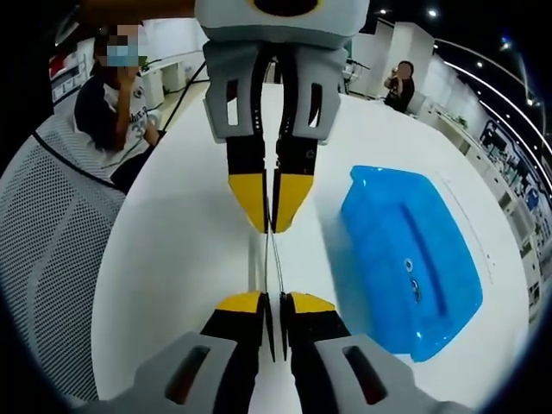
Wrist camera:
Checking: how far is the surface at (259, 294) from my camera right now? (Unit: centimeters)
10.1
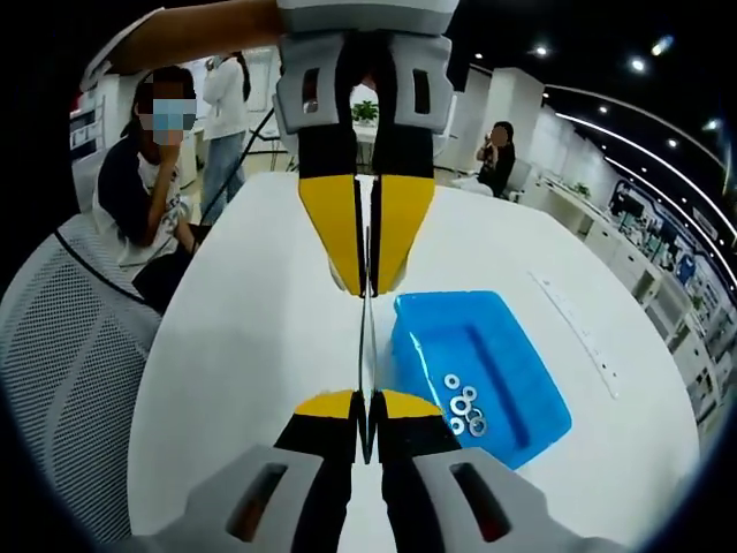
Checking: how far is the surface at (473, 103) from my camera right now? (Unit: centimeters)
314.5
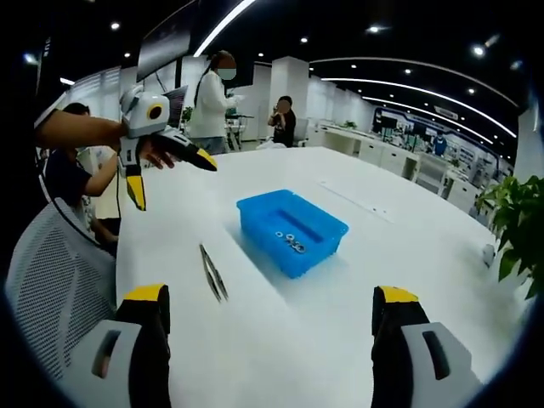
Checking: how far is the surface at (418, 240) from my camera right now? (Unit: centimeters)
33.0
